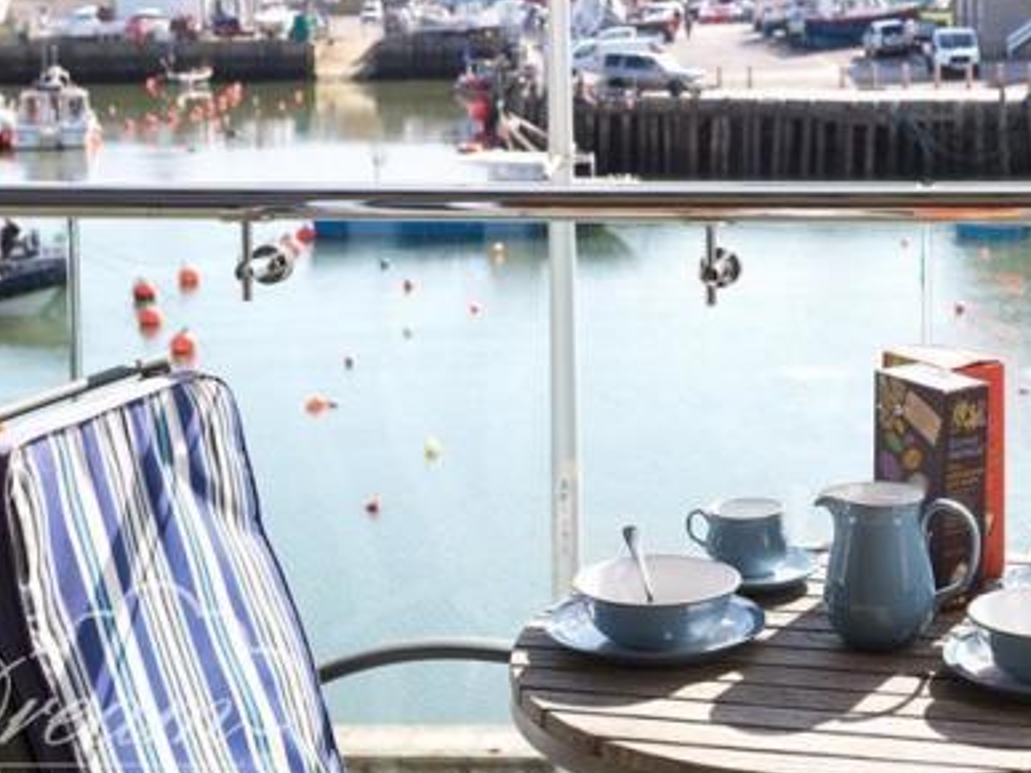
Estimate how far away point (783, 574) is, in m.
1.92
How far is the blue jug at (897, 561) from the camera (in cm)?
174.8
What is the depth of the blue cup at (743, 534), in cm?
195.2
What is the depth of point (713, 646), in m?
1.75
